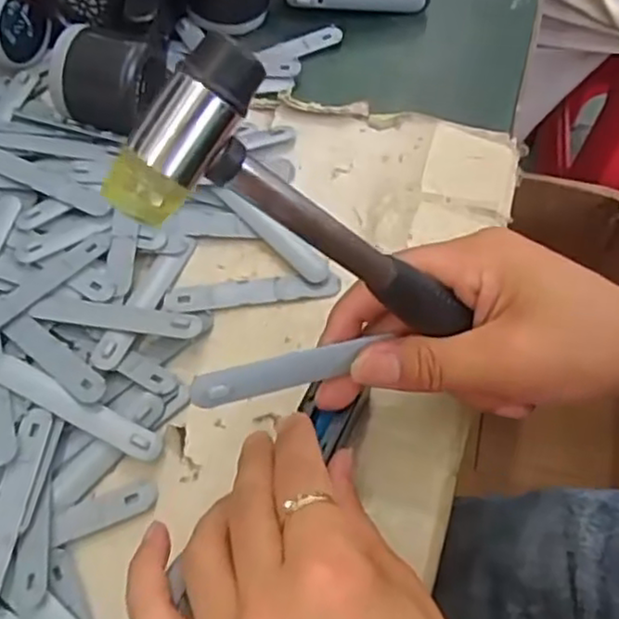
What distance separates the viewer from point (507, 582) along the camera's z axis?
48.4cm

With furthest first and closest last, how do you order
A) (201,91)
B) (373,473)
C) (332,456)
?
1. (373,473)
2. (332,456)
3. (201,91)

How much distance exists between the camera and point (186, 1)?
0.466m

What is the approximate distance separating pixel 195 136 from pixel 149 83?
0.811 ft

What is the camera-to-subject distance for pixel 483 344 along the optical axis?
282 mm

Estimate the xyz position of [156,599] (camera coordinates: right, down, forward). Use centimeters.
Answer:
(-5.5, 10.3, 24.8)

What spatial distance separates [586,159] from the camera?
0.995 m

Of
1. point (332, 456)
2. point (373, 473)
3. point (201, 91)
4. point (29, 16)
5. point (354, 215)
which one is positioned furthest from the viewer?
point (29, 16)

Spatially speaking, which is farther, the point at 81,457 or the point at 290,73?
the point at 290,73

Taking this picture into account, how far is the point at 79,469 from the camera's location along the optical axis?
33.6 cm

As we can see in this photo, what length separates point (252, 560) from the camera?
235mm

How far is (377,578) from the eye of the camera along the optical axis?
22.5 centimetres

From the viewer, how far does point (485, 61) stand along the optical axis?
18.39 inches

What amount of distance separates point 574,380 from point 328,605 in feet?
0.454

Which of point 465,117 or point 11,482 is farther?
point 465,117

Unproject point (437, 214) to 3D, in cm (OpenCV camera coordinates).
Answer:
(7.5, -5.6, 40.3)

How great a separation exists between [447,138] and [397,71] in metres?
0.071

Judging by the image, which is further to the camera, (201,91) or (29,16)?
(29,16)

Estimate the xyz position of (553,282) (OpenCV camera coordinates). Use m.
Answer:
(0.099, -0.011, 0.283)

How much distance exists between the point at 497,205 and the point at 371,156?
0.082 metres

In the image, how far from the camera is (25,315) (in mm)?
363

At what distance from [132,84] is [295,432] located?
0.809 ft

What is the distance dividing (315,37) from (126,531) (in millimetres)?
336
